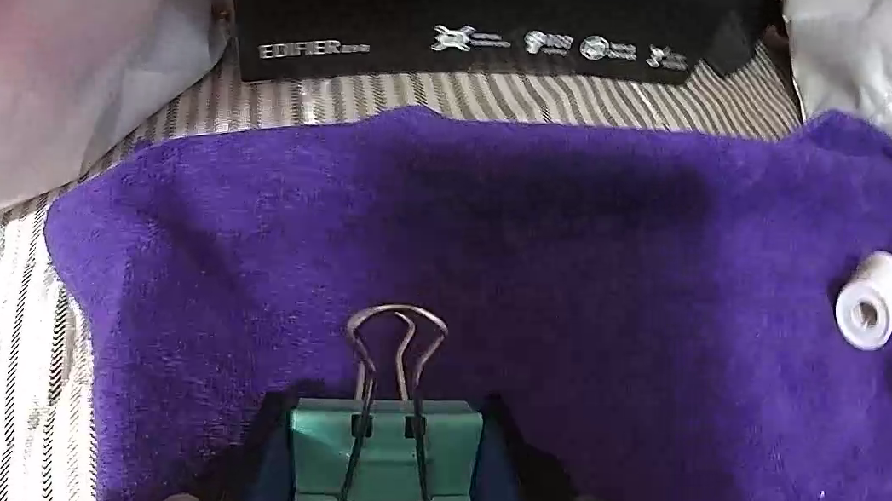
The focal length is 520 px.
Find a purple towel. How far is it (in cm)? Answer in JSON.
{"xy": [641, 288], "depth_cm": 15.0}
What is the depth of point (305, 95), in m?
0.188
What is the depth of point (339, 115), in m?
0.185
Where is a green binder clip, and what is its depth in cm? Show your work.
Position in the image: (367, 454)
Edge pixels: (293, 408), (474, 408)
Apparent span = 474 - 293 = 181 px
Real span ≈ 3.9 cm
Distance from the camera = focal length * real span / apparent span = 520 * 3.9 / 181 = 11.2 cm
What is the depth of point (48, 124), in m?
0.126
